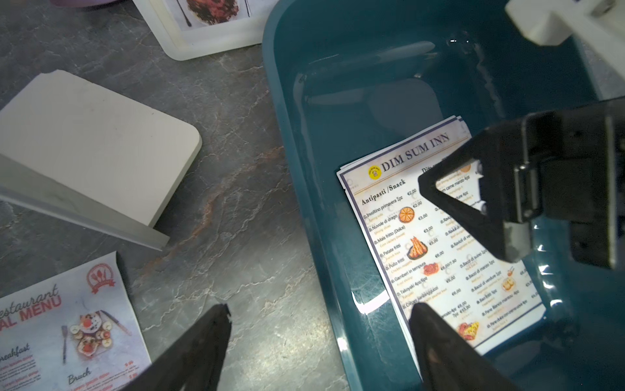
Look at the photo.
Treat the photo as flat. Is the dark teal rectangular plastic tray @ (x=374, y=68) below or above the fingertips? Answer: above
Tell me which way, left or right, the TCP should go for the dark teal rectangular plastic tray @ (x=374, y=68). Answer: right
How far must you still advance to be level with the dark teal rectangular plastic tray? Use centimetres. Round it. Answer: 20
